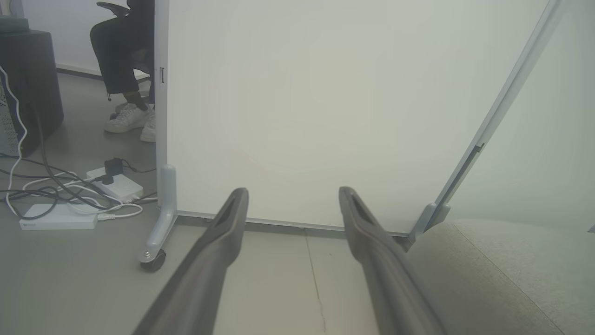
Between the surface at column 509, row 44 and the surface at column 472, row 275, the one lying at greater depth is the surface at column 509, row 44.
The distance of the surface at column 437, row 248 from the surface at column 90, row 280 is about 90 centimetres.
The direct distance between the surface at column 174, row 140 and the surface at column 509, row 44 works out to 100 centimetres.
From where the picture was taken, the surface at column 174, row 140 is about 63 centimetres away.
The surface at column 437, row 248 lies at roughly 58 centimetres from the camera.
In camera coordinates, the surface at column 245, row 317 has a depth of 58 centimetres.
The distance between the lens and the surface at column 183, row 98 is 57 centimetres.
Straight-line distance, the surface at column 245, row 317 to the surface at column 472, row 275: 55 centimetres.
